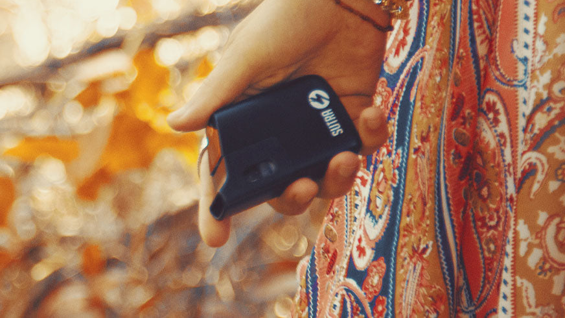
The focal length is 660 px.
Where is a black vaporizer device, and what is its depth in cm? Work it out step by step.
Position in the image: (276, 141)
Edge pixels: (214, 183), (339, 101)
Size in the image = √((339 − 214)² + (183 − 101)²) = 149 px
True size ≈ 6.9 cm
Depth = focal length × true size / size in the image = 660 × 6.9 / 149 = 30.6 cm
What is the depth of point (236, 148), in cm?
29.9
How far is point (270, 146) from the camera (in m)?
0.30
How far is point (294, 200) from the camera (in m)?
0.29
